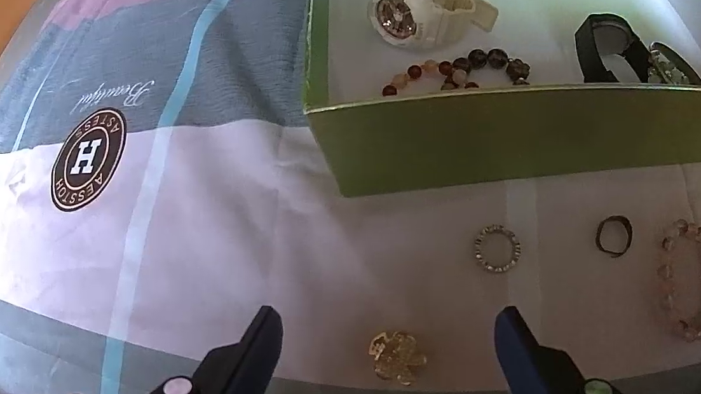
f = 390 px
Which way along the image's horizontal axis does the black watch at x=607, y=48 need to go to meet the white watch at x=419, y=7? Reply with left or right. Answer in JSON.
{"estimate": "left"}
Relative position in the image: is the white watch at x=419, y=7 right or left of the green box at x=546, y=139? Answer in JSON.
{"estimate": "left"}
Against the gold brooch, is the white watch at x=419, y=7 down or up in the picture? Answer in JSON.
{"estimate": "up"}
